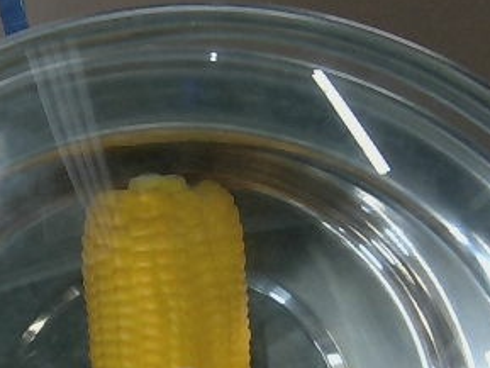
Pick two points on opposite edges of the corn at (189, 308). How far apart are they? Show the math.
Physical span ≈ 4.8 cm
Edge pixels: (88, 317), (246, 303)
Apparent span = sqrt((246 - 88)^2 + (317 - 303)^2) = 159 px
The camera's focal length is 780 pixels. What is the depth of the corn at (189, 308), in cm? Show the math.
Distance from the camera = focal length * physical span / apparent span = 780 * 4.8 / 159 = 23.5 cm
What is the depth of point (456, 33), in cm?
31.1
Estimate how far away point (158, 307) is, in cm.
22.9
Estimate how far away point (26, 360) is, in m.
0.295
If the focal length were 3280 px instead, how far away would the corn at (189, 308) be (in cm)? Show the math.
Distance from the camera = focal length * physical span / apparent span = 3280 * 4.8 / 159 = 99.0 cm
